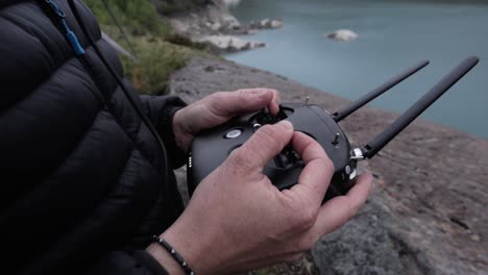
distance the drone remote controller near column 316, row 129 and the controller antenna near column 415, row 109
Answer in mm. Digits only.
97

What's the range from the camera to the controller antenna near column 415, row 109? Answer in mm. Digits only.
496

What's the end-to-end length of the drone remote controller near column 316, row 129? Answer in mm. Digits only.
289

